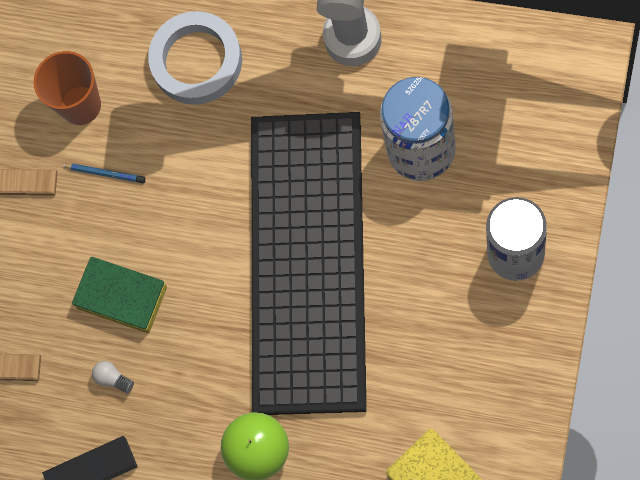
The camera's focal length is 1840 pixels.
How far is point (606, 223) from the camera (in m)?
2.933
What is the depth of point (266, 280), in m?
2.125
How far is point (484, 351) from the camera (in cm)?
209.4
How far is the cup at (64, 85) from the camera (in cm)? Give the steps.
Physical span ~ 9.2 cm
Edge pixels: (56, 52), (75, 124)
Apparent span = sqrt((75 - 56)**2 + (124 - 52)**2) = 74 px
Depth = focal length * physical span / apparent span = 1840 * 9.2 / 74 = 228.8 cm
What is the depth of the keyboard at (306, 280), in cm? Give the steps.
Physical span ~ 35.8 cm
Edge pixels: (303, 114), (309, 413)
Apparent span = sqrt((309 - 303)**2 + (413 - 114)**2) = 299 px
Depth = focal length * physical span / apparent span = 1840 * 35.8 / 299 = 220.3 cm
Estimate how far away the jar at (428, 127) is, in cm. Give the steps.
Physical span ~ 7.8 cm
Edge pixels: (383, 132), (453, 125)
Apparent span = sqrt((453 - 383)**2 + (132 - 125)**2) = 70 px
Depth = focal length * physical span / apparent span = 1840 * 7.8 / 70 = 205.0 cm
